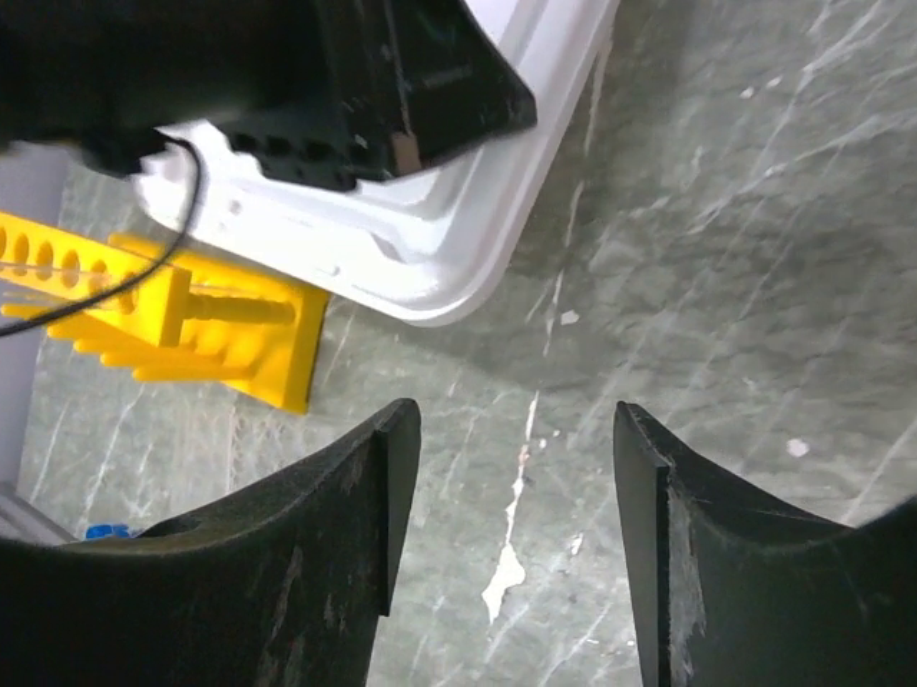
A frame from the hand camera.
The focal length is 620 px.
how far left or right do the fingers have to go to be in line with the white plastic storage-box lid seen at (404,244)
a. right: 4.8 cm
b. left: 4.8 cm
b.
tcp to the white plastic storage-box lid seen at (404,244) along the approach axis, how far
a. 10.4 cm
b. 81.3 cm
c. 20.6 cm
d. 40.9 cm
a.
